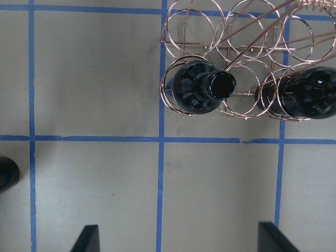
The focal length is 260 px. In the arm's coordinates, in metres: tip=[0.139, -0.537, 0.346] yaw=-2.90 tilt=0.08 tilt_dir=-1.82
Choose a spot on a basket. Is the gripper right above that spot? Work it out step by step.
Basket: pixel (240, 32)
Where the gripper would land: (157, 159)
Gap right in the image ~ 0.162 m
Gap up in the image ~ 0.239 m
Image right, in the arm's axes = (cos(yaw), sin(yaw)) = (cos(-2.90), sin(-2.90)) = (-0.971, -0.239)
Image up, in the arm's axes = (-sin(yaw), cos(yaw)) = (0.239, -0.971)
Move = gap right * image right + gap up * image up = 0.162 * (-0.971, -0.239) + 0.239 * (0.239, -0.971) = (-0.100, -0.271) m
Goal = tip + move = (0.139, -0.537) + (-0.100, -0.271) = (0.039, -0.808) m
Distance to move = sqrt((-0.100)**2 + (-0.271)**2) = 0.289 m
Lined up (within 0.02 m)? 0.289 >= 0.02, so no
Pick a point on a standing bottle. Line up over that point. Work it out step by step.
Standing bottle: pixel (194, 90)
Where the gripper would land: (157, 159)
Gap right in the image ~ 0.037 m
Gap up in the image ~ 0.104 m
Image right, in the arm's axes = (cos(yaw), sin(yaw)) = (cos(-2.90), sin(-2.90)) = (-0.971, -0.239)
Image up, in the arm's axes = (-sin(yaw), cos(yaw)) = (0.239, -0.971)
Move = gap right * image right + gap up * image up = 0.037 * (-0.971, -0.239) + 0.104 * (0.239, -0.971) = (-0.011, -0.110) m
Goal = tip + move = (0.139, -0.537) + (-0.011, -0.110) = (0.128, -0.647) m
Distance to move = sqrt((-0.011)**2 + (-0.110)**2) = 0.111 m
Lined up before moving (within 0.02 m)? 0.111 >= 0.02, so no
